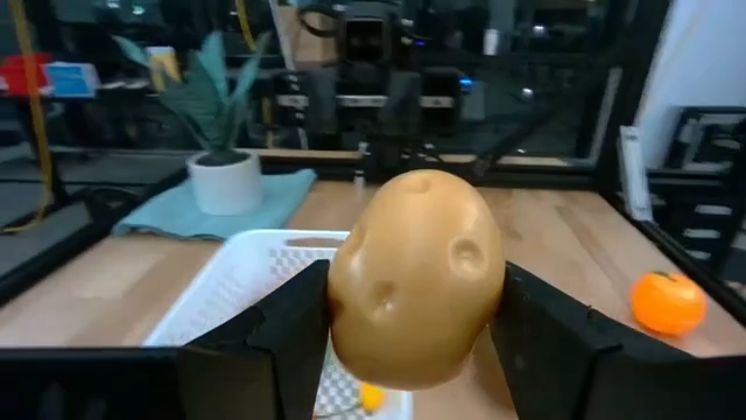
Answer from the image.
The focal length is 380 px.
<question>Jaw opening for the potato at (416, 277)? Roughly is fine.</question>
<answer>Looks like 4 cm.</answer>
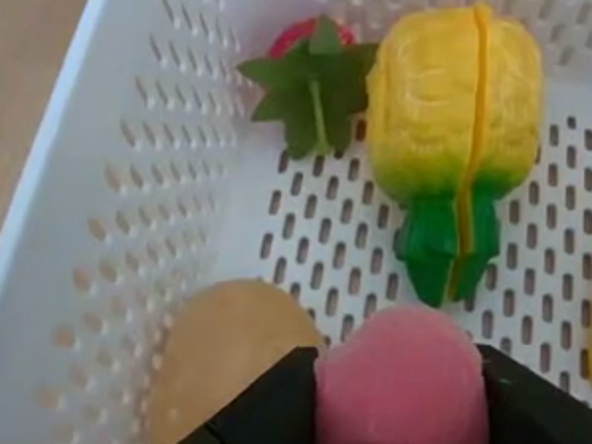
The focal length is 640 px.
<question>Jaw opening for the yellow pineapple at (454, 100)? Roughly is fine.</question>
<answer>Looks like 4 cm.</answer>
